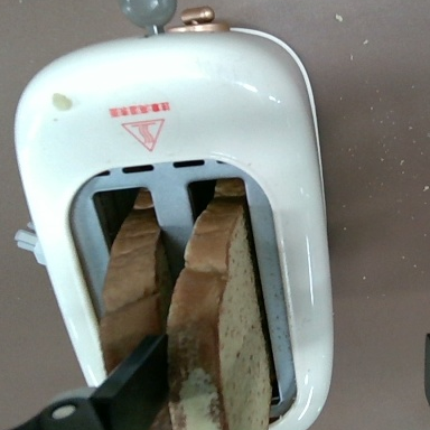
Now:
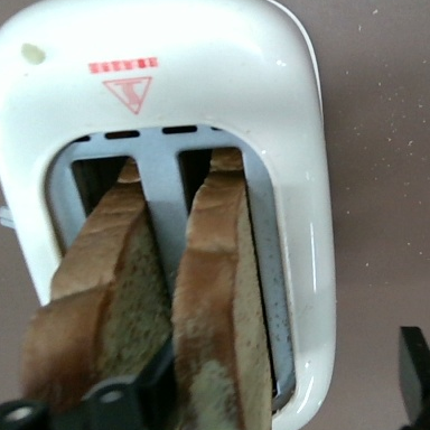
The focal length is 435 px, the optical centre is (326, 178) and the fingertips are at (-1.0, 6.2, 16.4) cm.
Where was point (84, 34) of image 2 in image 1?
[105, 83]
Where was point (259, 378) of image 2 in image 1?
[251, 386]
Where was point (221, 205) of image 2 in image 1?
[217, 230]
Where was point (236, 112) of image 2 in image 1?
[239, 147]
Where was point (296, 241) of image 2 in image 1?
[294, 260]
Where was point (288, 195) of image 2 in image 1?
[286, 219]
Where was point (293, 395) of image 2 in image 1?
[295, 402]
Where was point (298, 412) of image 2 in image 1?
[299, 418]
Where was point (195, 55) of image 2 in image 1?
[202, 99]
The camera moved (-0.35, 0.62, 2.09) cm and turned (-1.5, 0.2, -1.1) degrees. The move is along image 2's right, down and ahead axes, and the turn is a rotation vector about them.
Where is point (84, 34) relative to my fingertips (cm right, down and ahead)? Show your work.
Same point in image 1: (105, 83)
Lens distortion: small
With the camera's turn undone = (105, 83) rotated by (1.5, -0.2, 1.1) degrees = (104, 67)
Parallax in y = 67 - 34 = 33 px
Pixels from centre = 67 - 178 = -111 px
Depth = (focal length * move down - pixels from centre * move ahead) / parallax = (435 * 0.62 - (-111) * 2.09) / 33 = (269.7 - (-231.99)) / 33 = 501.69 / 33 = 15.2 cm
Right of the camera = (x - centre x) * depth / focal length = (84 - 326) * 15.2 / 435 = -8.5 cm
Down from the camera = (y - centre y) * depth / focal length = (34 - 178) * 15.2 / 435 = -5.0 cm
Offset = (right, down, depth) - fingertips = (-8.5, -5.0, 15.2) - (-1.0, 6.2, 16.4) = (-7.5, -11.2, -1.2) cm
Between the fingers? no
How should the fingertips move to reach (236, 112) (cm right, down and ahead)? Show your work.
Same point in image 1: (239, 147)
Lens distortion: small
With the camera's turn undone = (239, 147) rotated by (1.5, -0.2, 1.1) degrees = (238, 134)
Parallax in y = 134 - 112 = 22 px
Pixels from centre = 134 - 178 = -44 px
Depth = (focal length * move down - pixels from centre * move ahead) / parallax = (435 * 0.62 - (-44) * 2.09) / 22 = (269.7 - (-91.96)) / 22 = 361.66 / 22 = 16.4 cm
Right of the camera = (x - centre x) * depth / focal length = (236 - 326) * 16.4 / 435 = -3.4 cm
Down from the camera = (y - centre y) * depth / focal length = (112 - 178) * 16.4 / 435 = -2.5 cm
Offset = (right, down, depth) - fingertips = (-3.4, -2.5, 16.4) - (-1.0, 6.2, 16.4) = (-2.4, -8.7, 0.0) cm
Between the fingers? no
